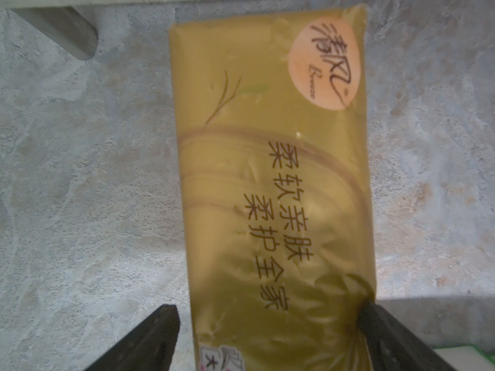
**Question:** In 'from the camera, the metal leg near (61,23) is on the ___ of the gold-brown tissue pack near (270,87)', which option is incorrect, left or right?
**Answer:** right

**Question:** In top-left-origin pixel coordinates, is the y of the metal leg near (61,23) minus the y of the gold-brown tissue pack near (270,87) negative or positive?
**Answer:** negative

**Question:** Which direction, right or left, should a viewer glance to move from the gold-brown tissue pack near (270,87) over to the metal leg near (61,23) in this picture?
**Answer:** left

